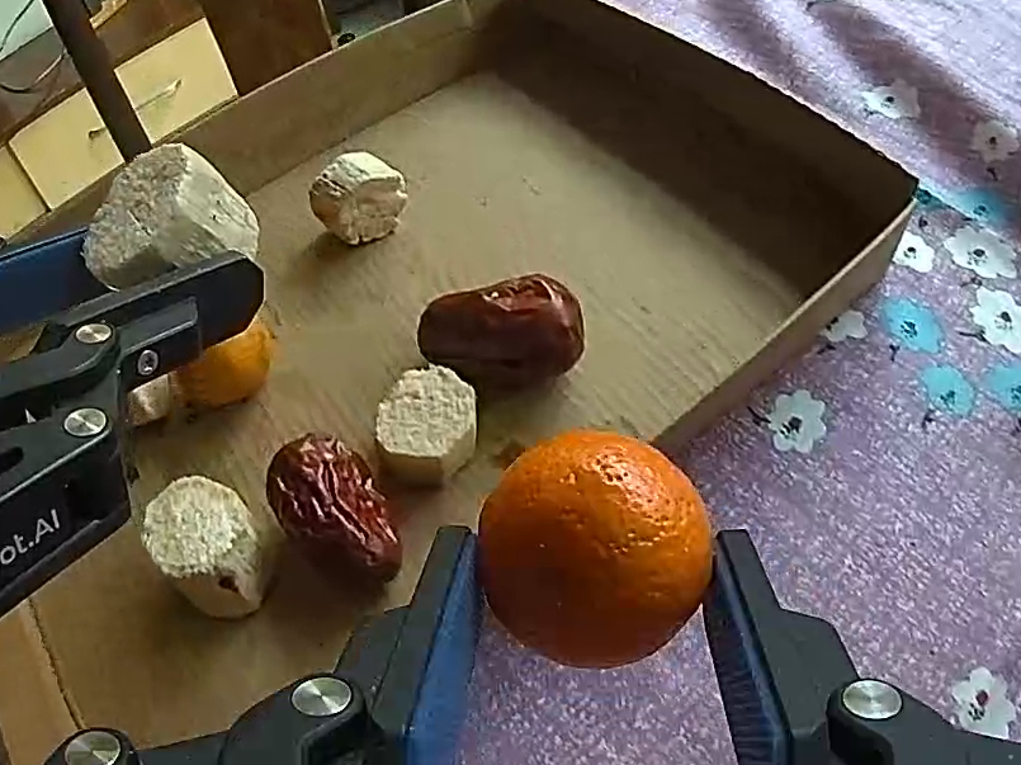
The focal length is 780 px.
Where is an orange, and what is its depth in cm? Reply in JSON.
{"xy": [594, 533], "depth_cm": 10.4}
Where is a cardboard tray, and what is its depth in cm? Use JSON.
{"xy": [558, 137], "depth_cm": 30.1}
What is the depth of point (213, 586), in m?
0.179
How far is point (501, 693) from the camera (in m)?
0.180
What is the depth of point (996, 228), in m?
0.263
